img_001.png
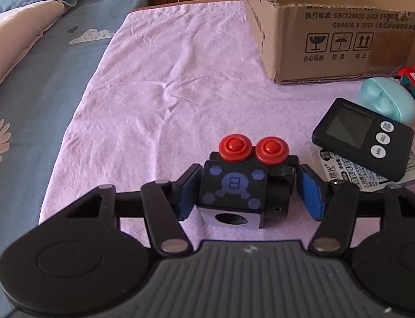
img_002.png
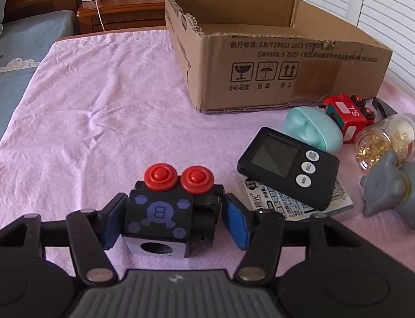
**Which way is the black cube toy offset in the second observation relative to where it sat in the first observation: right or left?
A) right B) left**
B

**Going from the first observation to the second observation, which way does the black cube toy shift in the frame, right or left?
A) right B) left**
B

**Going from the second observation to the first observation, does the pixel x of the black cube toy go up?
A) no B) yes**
B

